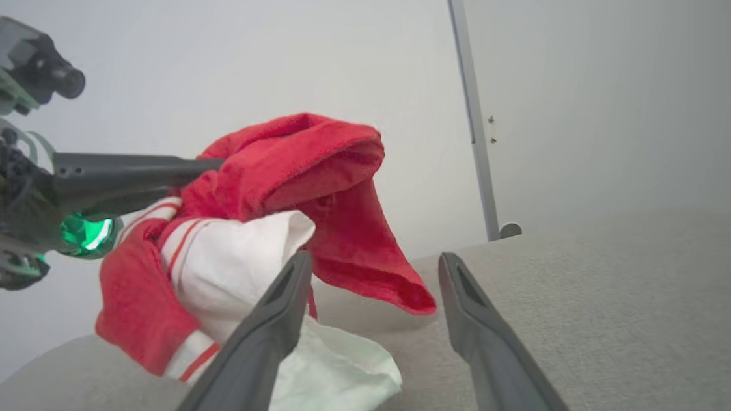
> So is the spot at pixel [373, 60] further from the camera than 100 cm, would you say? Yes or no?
No.
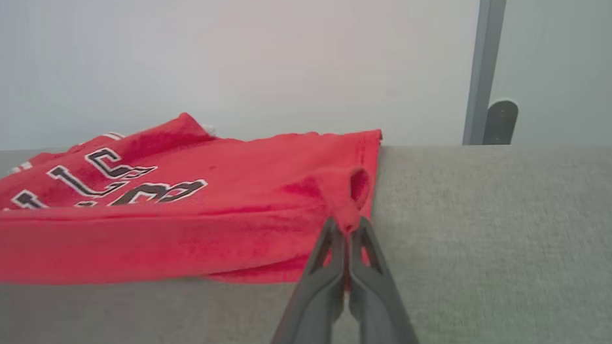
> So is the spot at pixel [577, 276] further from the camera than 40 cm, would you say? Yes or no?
No.
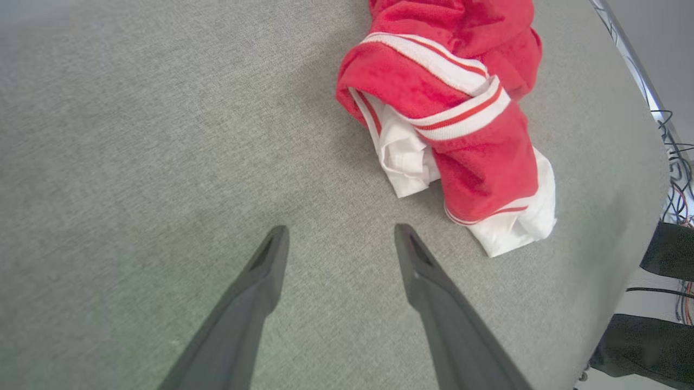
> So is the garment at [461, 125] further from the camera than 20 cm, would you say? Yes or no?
No.
